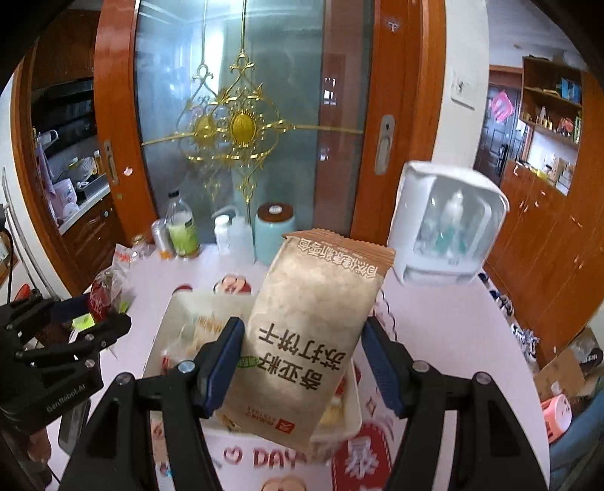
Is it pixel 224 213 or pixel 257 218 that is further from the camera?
pixel 224 213

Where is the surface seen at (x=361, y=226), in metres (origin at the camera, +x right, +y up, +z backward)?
(0.170, 0.096, -0.645)

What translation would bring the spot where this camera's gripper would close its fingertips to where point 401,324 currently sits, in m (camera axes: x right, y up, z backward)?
(0.212, -0.101, -0.321)

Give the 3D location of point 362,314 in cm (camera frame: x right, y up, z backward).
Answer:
(2.9, -2.7, -10.9)

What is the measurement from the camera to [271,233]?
0.519 metres

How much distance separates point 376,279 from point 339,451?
1.034 feet

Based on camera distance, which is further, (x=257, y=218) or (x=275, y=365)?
(x=257, y=218)

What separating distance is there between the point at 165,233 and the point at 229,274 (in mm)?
218

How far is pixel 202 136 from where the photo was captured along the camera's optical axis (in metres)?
0.486

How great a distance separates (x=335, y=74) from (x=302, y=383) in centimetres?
57.9

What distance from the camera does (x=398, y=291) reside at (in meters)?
0.524

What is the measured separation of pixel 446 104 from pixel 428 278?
1.470 feet

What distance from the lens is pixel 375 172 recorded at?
0.541 m

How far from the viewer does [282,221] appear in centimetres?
51.5

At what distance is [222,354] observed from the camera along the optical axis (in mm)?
80

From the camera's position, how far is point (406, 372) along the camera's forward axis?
0.232ft

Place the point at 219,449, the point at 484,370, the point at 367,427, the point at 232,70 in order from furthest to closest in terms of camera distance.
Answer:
the point at 232,70
the point at 484,370
the point at 367,427
the point at 219,449

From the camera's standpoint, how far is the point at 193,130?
47.4 cm

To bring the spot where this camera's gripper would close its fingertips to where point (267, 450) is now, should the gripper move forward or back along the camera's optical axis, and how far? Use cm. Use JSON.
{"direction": "forward", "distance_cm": 12.6}

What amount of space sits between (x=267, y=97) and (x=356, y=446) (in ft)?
2.301

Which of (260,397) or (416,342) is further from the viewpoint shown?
(416,342)

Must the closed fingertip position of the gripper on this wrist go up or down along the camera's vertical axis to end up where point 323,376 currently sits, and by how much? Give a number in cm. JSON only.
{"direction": "down", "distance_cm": 1.9}

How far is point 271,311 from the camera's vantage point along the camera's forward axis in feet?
0.359

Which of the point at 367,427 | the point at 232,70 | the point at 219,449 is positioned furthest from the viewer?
the point at 232,70

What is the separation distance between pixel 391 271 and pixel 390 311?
13.6cm

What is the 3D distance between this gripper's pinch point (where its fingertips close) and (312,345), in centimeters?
2.6

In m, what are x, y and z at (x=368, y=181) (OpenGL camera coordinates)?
(0.171, 0.204, -0.557)
